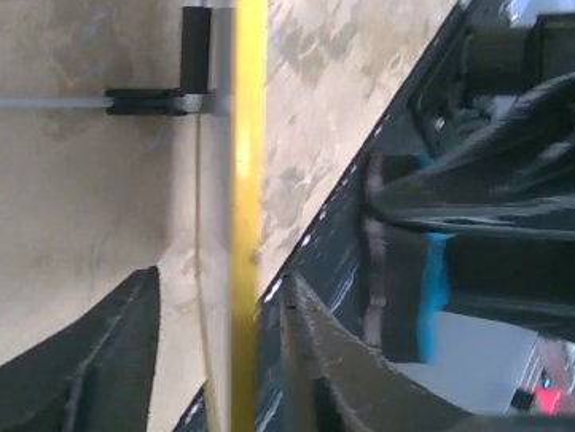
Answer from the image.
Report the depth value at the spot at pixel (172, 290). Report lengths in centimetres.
approx. 35.1 centimetres
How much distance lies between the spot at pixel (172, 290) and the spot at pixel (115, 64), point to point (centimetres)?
approx. 13.0 centimetres
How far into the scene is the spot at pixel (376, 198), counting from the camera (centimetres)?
approx. 19.0 centimetres
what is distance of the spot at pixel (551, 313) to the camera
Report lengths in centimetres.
approx. 18.5 centimetres
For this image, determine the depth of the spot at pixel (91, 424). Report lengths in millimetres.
approx. 83 millimetres
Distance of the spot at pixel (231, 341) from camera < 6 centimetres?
no
